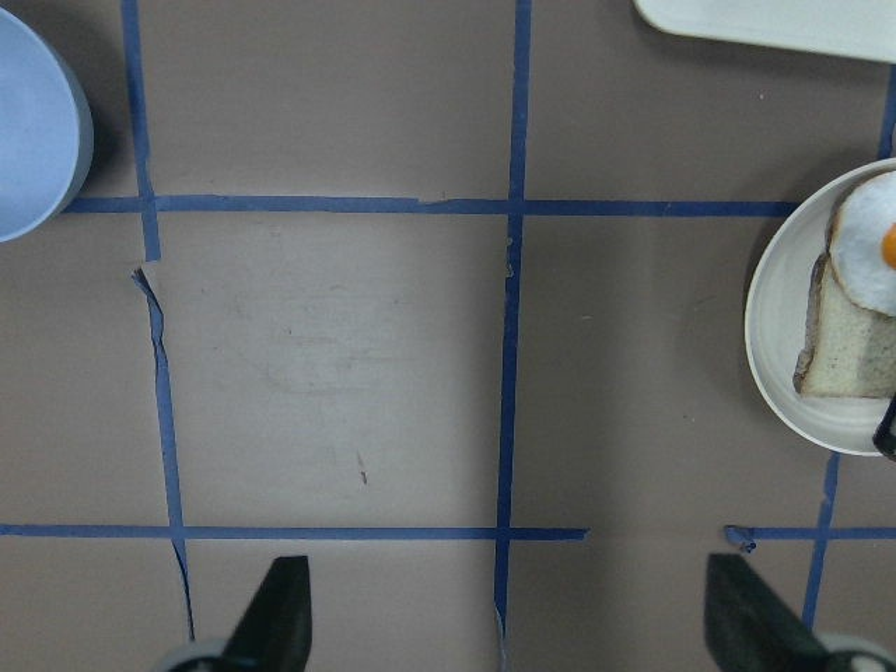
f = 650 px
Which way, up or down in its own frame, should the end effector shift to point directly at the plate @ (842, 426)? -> It's down.
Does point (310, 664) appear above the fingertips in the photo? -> No.
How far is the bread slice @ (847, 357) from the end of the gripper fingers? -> Looks like 37.7 cm.
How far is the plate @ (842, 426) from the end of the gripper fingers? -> Looks like 39.4 cm.
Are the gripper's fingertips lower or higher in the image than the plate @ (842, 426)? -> The gripper's fingertips are lower in the image.
